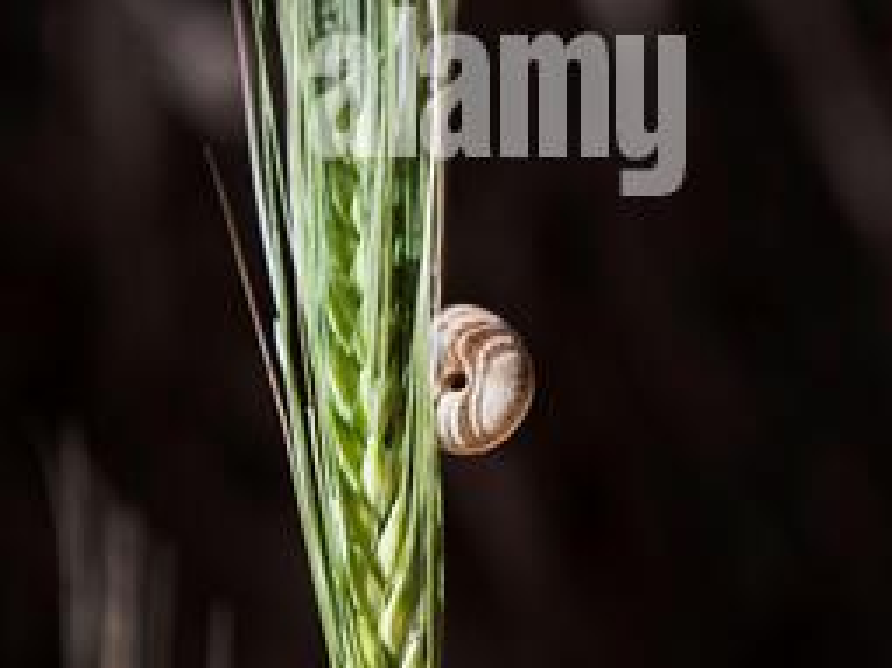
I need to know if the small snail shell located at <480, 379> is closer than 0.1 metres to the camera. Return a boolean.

false

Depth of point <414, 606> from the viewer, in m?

0.250 metres

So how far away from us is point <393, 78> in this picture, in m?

0.242 metres

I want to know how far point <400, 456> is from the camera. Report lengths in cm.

25.0 centimetres

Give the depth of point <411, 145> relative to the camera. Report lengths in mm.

245 millimetres

